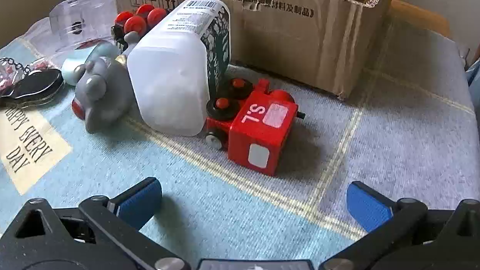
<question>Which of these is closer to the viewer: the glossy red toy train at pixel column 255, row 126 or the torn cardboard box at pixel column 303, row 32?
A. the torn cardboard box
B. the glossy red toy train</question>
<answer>B.</answer>
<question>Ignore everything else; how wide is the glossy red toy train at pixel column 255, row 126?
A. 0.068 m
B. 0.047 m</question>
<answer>B.</answer>
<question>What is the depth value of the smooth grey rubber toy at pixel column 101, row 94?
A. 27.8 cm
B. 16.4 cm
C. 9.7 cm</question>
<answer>B.</answer>
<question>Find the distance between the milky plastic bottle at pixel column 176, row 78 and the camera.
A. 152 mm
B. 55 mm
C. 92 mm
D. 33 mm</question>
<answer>A.</answer>
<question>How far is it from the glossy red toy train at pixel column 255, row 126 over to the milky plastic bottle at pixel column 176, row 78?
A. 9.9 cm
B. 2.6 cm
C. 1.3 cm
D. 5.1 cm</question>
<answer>D.</answer>
